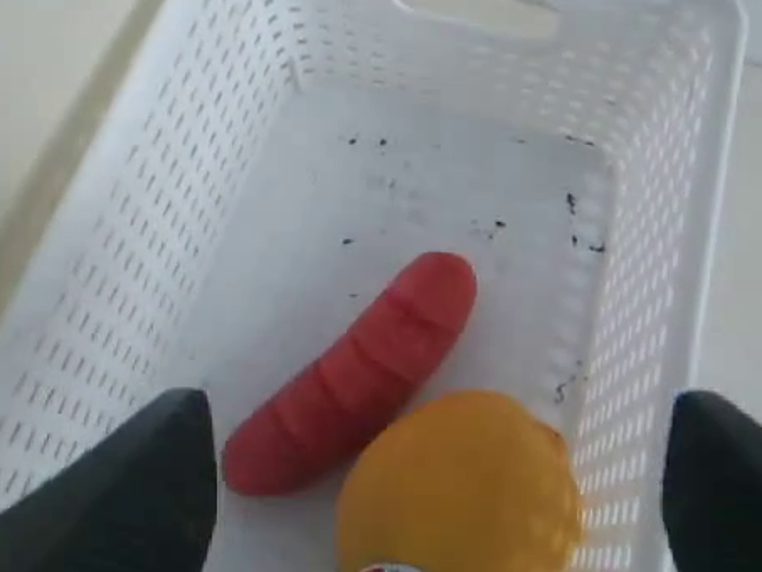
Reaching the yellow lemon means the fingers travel 0.4cm to the right, 5.8cm down and 5.8cm forward.
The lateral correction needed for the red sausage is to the left.
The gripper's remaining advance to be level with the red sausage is 10.0cm.
